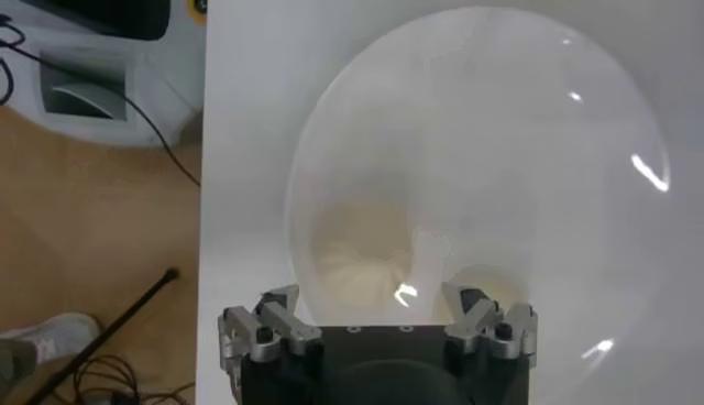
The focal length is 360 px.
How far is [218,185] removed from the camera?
0.939 feet

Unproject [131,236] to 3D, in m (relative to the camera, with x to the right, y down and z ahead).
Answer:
(-0.611, 0.073, 0.984)

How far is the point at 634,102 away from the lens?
291 millimetres

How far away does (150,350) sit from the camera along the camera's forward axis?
1.018 meters

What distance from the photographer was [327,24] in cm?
28.2

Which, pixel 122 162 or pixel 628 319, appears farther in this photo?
pixel 122 162

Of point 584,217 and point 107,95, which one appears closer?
point 584,217

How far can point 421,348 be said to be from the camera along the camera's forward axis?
0.152 meters

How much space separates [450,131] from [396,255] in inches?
4.31

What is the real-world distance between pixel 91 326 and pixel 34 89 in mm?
631

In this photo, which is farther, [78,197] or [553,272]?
[78,197]

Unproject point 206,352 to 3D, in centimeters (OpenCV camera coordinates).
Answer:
(-12.2, 11.8, 29.7)

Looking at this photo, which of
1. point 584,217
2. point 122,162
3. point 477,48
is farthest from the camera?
point 122,162

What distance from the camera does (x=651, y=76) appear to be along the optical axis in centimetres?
30.3

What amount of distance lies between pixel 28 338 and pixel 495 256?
47.06 inches

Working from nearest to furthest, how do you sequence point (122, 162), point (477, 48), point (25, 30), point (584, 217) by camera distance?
1. point (477, 48)
2. point (584, 217)
3. point (25, 30)
4. point (122, 162)

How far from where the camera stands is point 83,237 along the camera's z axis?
0.974m

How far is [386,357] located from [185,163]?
3.182 ft

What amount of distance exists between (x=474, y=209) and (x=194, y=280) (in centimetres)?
92.7

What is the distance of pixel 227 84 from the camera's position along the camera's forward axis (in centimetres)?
28.0

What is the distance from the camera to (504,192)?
300 mm

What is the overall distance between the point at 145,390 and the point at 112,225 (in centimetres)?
48.2

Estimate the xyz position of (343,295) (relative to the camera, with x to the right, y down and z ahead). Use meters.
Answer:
(-0.009, 0.070, 0.297)
